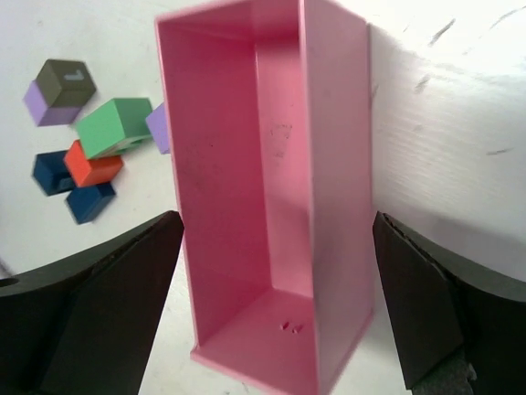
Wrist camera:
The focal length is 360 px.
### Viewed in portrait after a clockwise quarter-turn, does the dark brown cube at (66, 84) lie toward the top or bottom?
Top.

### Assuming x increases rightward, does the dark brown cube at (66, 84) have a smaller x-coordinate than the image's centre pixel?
Yes.

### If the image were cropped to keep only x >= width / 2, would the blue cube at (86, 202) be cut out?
Yes.

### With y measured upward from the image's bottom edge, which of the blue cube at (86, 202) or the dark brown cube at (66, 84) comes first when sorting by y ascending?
The blue cube.

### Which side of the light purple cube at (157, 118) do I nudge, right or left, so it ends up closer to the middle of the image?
Left.

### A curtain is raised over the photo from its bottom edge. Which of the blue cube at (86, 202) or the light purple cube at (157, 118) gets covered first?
The blue cube.

